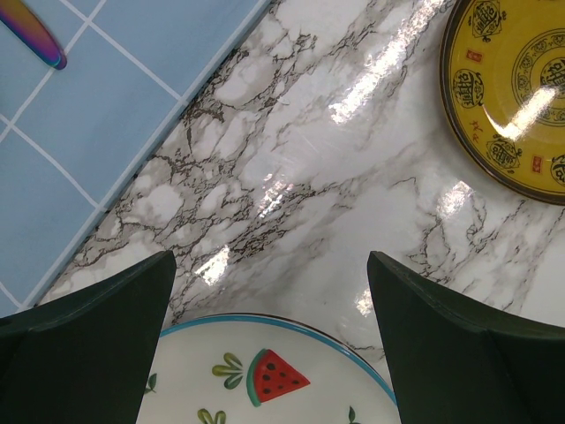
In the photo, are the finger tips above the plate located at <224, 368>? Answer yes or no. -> yes
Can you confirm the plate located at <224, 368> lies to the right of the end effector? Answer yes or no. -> no
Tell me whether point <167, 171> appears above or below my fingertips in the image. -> above
